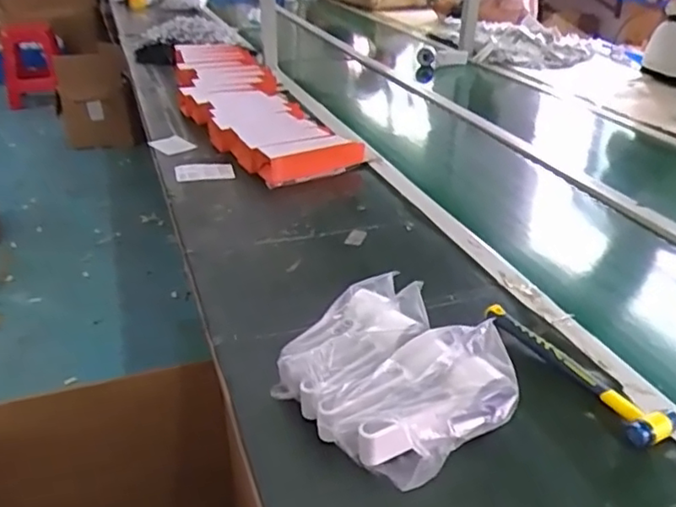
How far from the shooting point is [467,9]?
2194mm

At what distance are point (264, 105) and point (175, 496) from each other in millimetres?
887

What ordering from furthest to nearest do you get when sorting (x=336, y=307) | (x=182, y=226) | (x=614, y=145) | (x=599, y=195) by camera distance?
(x=614, y=145), (x=599, y=195), (x=182, y=226), (x=336, y=307)

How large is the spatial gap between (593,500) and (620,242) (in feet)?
5.947

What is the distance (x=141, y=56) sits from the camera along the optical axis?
1.969 meters

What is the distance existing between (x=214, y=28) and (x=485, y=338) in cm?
206.2

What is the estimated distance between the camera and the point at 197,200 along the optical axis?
3.712 feet

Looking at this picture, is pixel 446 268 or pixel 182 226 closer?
pixel 446 268

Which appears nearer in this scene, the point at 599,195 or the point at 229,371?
the point at 229,371

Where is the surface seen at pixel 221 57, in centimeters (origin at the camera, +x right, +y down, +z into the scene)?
(-35.5, -59.6, 191.8)

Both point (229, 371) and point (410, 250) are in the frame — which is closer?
point (229, 371)

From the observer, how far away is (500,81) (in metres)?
2.611

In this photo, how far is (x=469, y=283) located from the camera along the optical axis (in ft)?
2.903

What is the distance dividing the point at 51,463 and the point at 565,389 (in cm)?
70.2

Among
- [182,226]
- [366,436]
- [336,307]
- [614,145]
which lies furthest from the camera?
[614,145]

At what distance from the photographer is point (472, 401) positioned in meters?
0.594

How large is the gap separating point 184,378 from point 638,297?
1.858 metres

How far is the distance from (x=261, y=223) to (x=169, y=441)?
36.2 centimetres

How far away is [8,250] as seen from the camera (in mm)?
2463

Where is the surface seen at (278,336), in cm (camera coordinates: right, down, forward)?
(-7.3, 10.1, 76.5)

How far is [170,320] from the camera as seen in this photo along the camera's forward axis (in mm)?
2156

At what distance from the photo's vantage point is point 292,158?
1.172m

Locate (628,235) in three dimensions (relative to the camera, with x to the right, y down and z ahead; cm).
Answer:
(100.7, -6.1, 217.4)
